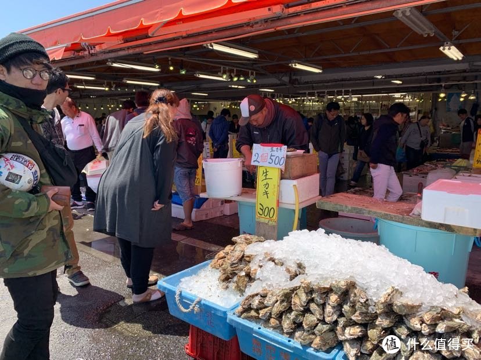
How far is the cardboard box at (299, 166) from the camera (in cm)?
317.8
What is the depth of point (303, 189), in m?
3.061
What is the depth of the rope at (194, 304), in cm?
214.6
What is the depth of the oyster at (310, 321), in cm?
176.9
